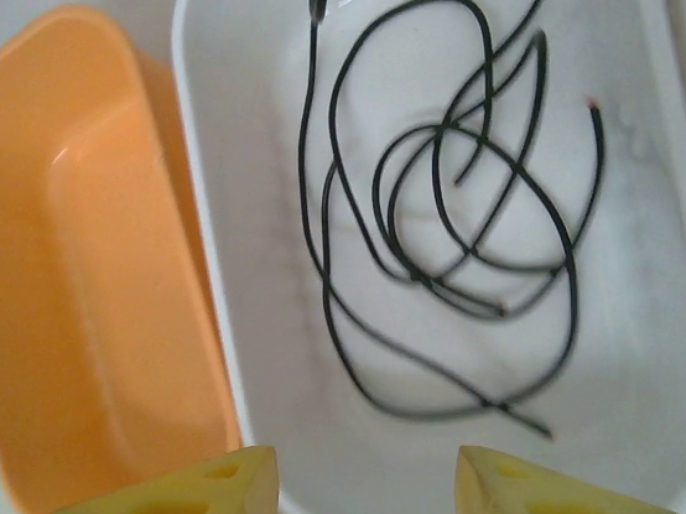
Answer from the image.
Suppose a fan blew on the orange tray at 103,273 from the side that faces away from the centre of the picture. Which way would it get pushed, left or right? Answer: Right.
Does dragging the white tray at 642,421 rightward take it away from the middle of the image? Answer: Yes.
